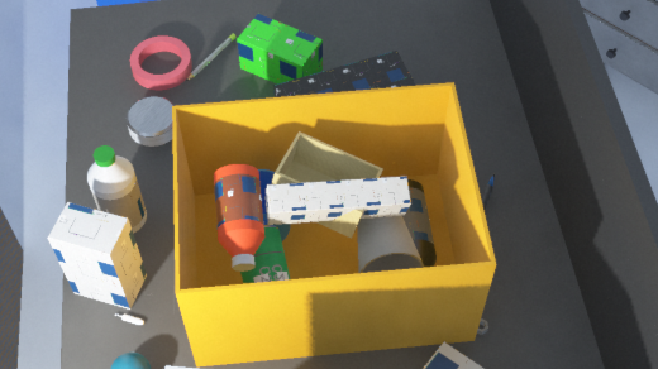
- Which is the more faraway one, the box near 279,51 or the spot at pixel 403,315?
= box near 279,51
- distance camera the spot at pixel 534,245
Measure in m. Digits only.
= 1.5
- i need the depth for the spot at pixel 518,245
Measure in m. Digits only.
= 1.5
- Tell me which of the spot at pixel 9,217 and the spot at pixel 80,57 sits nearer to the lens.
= spot at pixel 80,57
